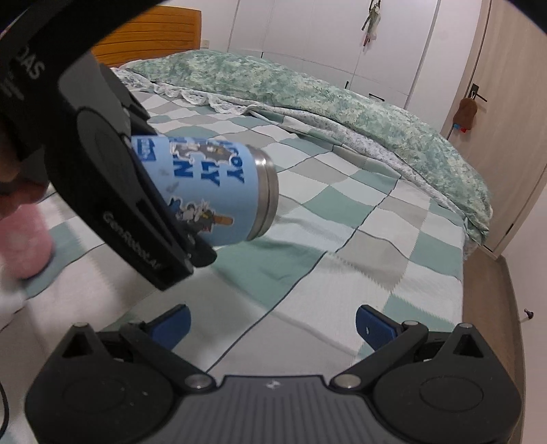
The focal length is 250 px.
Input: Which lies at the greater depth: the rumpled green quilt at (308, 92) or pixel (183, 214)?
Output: The rumpled green quilt at (308, 92) is further.
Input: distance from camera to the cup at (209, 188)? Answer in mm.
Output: 138 millimeters.
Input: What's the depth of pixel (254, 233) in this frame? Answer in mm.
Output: That's 170 millimeters.
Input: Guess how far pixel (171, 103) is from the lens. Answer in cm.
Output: I'd say 74.3 centimeters.
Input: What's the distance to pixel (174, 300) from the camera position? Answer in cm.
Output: About 24.1 centimeters from the camera.
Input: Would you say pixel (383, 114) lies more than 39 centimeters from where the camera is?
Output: Yes.
